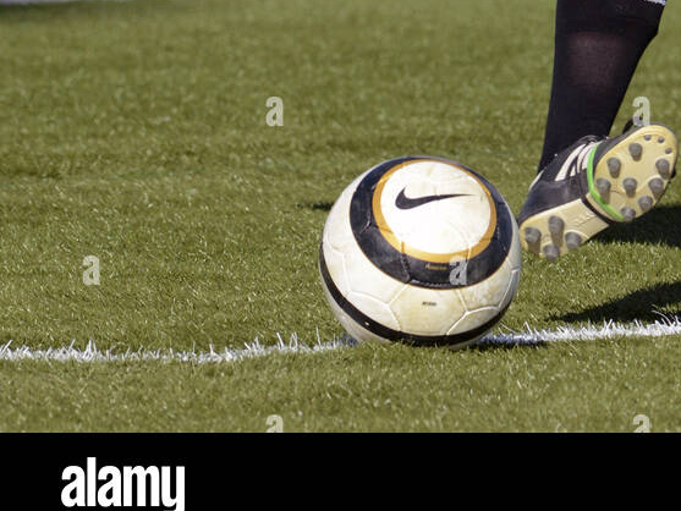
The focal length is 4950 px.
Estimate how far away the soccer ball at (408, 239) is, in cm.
650.0
